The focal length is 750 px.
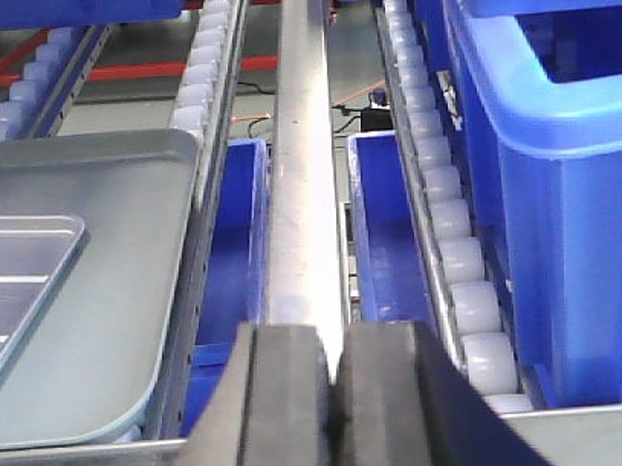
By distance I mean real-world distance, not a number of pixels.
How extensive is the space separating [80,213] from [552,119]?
12.55 inches

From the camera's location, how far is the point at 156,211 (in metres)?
0.453

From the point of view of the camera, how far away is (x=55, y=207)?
466 millimetres

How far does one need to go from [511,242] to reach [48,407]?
205 millimetres

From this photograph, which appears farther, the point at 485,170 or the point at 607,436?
the point at 485,170

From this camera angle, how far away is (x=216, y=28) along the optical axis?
707 mm

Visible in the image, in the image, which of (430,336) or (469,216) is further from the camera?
(469,216)

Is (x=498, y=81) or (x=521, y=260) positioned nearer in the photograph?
(x=498, y=81)

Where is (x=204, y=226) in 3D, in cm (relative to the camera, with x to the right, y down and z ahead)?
(-6.5, -0.4, 46.5)

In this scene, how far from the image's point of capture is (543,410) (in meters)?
0.297

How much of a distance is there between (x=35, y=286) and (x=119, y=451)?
0.458ft

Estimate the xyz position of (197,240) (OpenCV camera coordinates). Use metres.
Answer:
(-0.066, 0.004, 0.446)

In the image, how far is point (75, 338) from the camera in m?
0.367

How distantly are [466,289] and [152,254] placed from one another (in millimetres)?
170

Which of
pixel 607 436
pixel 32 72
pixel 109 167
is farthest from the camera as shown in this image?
pixel 32 72

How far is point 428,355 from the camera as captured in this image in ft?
0.338

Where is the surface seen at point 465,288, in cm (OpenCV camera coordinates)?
(8.1, 2.9, 40.1)

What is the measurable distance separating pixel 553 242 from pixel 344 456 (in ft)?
0.619

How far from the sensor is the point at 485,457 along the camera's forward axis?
81 millimetres

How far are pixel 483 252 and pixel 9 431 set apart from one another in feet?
0.819

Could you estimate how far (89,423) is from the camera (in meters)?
0.323

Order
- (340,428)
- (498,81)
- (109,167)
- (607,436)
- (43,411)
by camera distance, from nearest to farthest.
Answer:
1. (340,428)
2. (498,81)
3. (607,436)
4. (43,411)
5. (109,167)

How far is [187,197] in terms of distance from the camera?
45.6cm
